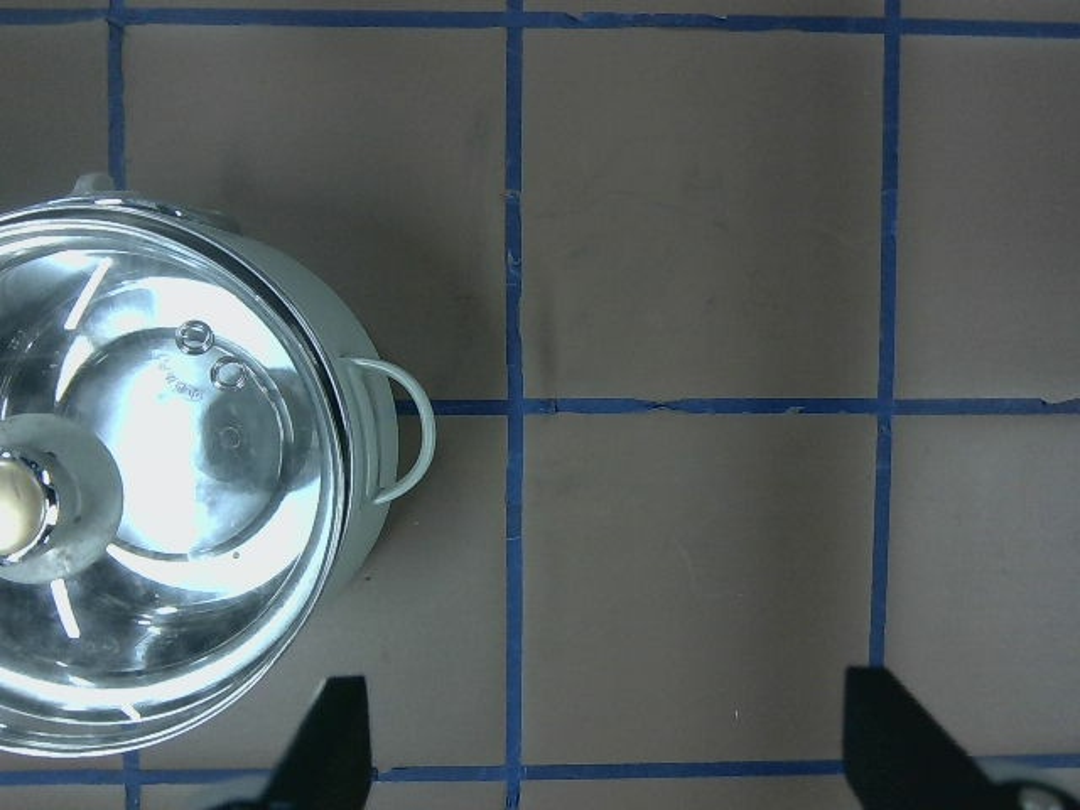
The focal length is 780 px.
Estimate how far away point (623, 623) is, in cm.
50.6
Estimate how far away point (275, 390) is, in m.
0.446
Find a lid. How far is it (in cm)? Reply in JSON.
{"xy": [171, 434], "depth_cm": 44.5}
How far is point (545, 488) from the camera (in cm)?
49.8
